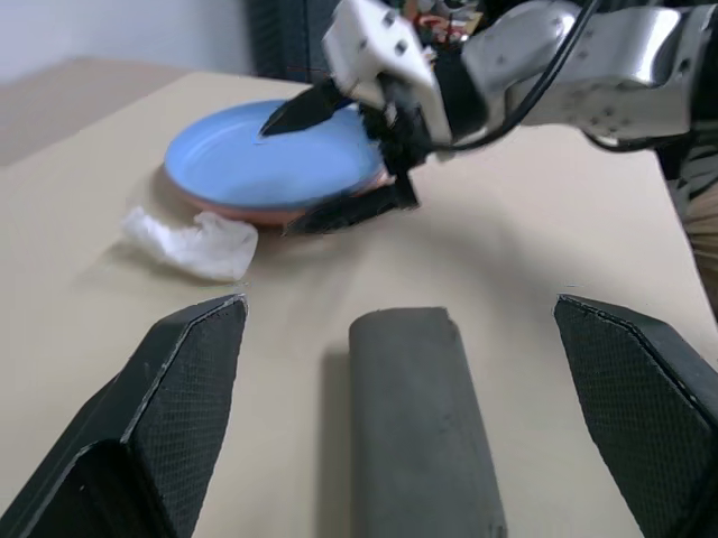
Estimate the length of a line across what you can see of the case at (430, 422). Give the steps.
True size ~ 5.7 cm
Edges: (351, 424), (482, 422)
Apparent size = sqrt((482 - 351)**2 + (424 - 422)**2) = 131 px
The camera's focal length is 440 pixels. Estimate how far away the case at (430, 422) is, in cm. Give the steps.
Distance from the camera = focal length * true size / apparent size = 440 * 5.7 / 131 = 19.1 cm
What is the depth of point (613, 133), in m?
0.255
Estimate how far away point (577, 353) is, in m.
0.092
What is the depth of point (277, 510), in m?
0.189
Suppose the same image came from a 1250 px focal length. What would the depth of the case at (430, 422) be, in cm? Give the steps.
Distance from the camera = focal length * true size / apparent size = 1250 * 5.7 / 131 = 54.4 cm
